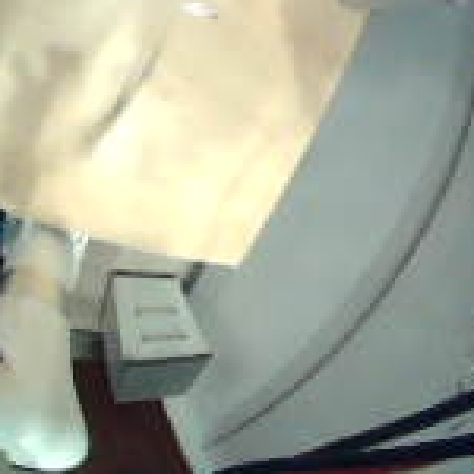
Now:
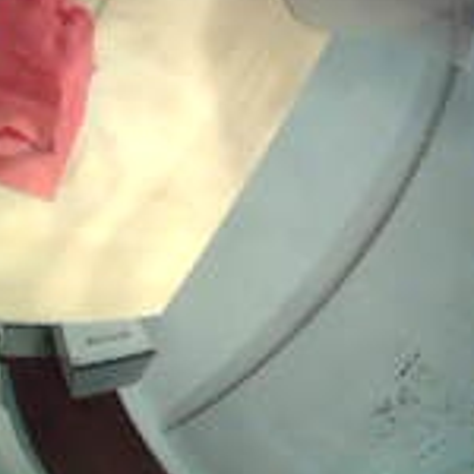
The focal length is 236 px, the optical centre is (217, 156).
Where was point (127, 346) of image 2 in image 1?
[179, 349]
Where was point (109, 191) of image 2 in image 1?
[216, 108]
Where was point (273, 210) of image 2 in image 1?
[334, 199]
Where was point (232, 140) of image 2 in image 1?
[303, 87]
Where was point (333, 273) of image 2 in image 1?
[397, 254]
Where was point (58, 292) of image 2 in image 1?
[154, 208]
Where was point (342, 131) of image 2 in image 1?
[393, 118]
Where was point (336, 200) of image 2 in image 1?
[394, 182]
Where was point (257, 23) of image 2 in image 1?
[313, 3]
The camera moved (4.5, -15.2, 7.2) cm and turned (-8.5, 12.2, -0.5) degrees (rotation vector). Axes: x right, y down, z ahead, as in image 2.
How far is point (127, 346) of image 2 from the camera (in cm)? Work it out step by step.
Match in image 1: (179, 349)
Lens distortion: too large to triangulate
Depth ≈ 86.0 cm
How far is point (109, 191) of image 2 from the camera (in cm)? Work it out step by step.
Match in image 1: (216, 108)
Lens distortion: too large to triangulate
Depth ≈ 23.6 cm
